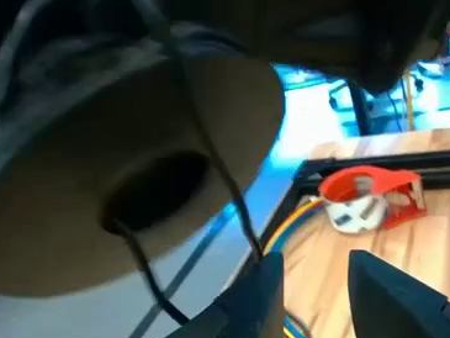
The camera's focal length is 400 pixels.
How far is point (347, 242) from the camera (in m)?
0.535
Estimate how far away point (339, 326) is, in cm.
43.0
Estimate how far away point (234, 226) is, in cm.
225.9
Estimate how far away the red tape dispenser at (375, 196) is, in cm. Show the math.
True size ~ 12.4 cm
Edges: (325, 204), (421, 189)
Apparent size = sqrt((421 - 325)**2 + (204 - 189)**2) = 97 px
Distance = focal length * true size / apparent size = 400 * 12.4 / 97 = 51.1 cm
